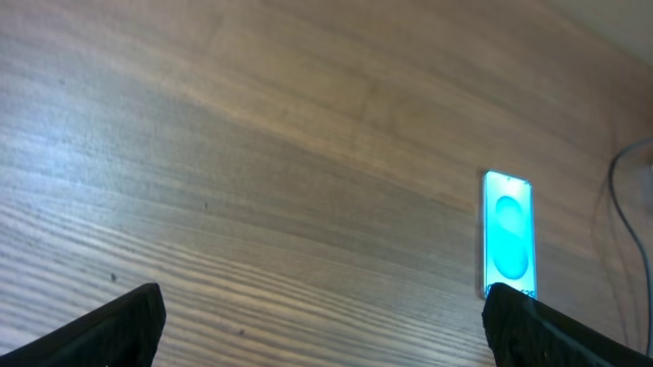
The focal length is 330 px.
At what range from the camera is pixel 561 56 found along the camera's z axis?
1.638 feet

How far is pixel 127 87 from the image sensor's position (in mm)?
278

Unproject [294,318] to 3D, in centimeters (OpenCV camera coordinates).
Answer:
(-2.8, 11.3, 27.7)

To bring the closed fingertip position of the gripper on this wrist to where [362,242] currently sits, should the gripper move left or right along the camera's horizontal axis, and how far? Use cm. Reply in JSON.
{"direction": "right", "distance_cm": 3.5}

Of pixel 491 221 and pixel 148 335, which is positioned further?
pixel 491 221

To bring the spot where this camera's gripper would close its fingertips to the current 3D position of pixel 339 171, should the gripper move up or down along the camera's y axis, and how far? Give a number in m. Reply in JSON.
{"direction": "up", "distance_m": 0.046}

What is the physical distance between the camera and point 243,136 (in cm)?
30.2

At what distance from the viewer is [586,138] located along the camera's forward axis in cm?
47.1

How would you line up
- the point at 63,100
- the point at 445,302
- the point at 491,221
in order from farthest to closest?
the point at 491,221
the point at 445,302
the point at 63,100

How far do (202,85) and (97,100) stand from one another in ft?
0.276

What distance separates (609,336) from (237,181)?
1.536 feet

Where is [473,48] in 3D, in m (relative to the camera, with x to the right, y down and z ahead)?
(0.195, -0.181, 0.437)

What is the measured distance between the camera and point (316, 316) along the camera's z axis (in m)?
0.284

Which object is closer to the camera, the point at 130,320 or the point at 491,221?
the point at 130,320

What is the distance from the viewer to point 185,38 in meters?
0.306

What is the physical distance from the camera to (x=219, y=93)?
0.998ft

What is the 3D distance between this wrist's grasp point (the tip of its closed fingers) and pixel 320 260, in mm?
204

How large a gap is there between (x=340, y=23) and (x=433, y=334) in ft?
1.122

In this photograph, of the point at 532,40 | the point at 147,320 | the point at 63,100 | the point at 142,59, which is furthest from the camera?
the point at 532,40

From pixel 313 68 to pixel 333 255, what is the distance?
0.191 m

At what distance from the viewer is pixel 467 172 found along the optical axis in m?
0.380

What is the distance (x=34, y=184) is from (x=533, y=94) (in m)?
0.559

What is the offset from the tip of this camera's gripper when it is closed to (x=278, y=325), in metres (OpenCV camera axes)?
(-0.039, 0.083, 0.176)

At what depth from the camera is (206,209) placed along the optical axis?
0.275m

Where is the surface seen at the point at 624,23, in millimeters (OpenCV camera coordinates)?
(481, -259, 530)

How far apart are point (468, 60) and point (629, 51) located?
37.4cm

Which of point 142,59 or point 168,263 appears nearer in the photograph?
point 168,263
